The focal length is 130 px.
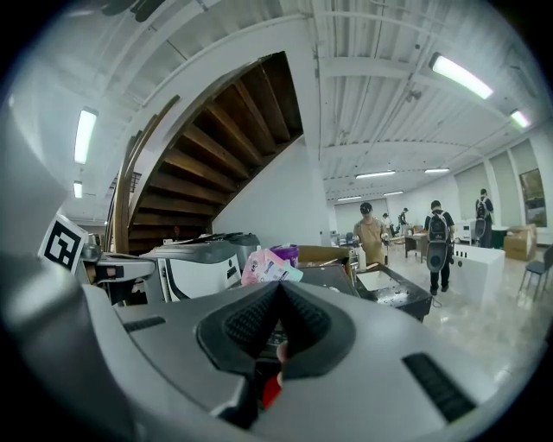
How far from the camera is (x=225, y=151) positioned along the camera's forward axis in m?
1.295

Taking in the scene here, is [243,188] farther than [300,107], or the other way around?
[243,188]

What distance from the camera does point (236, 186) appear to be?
190.5cm

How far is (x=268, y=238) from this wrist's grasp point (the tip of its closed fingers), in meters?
1.757

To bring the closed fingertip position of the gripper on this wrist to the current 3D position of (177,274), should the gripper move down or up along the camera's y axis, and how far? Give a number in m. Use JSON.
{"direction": "down", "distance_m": 0.260}

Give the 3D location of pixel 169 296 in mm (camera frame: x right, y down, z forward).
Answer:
(-661, 464, 564)

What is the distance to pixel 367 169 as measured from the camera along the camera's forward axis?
3141mm

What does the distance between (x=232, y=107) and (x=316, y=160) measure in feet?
5.650

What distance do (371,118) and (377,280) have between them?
85.13 inches

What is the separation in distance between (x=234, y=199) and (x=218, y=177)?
0.525 metres

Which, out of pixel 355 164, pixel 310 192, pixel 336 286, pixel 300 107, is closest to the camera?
pixel 336 286

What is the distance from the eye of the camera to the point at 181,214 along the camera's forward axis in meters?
1.566

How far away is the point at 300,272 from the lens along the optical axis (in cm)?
55.6

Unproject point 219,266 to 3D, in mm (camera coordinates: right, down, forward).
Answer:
(-374, 289, 721)

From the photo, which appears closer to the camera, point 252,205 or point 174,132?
point 174,132

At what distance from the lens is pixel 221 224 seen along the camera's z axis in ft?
6.596

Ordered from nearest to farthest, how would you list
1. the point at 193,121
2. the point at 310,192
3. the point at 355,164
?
the point at 193,121, the point at 310,192, the point at 355,164

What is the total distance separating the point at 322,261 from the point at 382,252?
1.079 meters

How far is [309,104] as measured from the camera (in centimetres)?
105.9

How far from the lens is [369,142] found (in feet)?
6.643

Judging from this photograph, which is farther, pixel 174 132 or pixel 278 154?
pixel 278 154

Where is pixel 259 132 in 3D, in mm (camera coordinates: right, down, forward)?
(-237, -984, 1303)

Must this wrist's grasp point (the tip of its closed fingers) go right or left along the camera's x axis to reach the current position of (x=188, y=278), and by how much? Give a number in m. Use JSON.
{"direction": "left", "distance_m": 0.502}

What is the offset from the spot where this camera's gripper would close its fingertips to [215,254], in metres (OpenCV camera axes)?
(-0.395, 0.166, 0.634)

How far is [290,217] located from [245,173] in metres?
0.897

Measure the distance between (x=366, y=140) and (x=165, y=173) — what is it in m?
3.092

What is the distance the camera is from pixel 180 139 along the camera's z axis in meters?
0.807
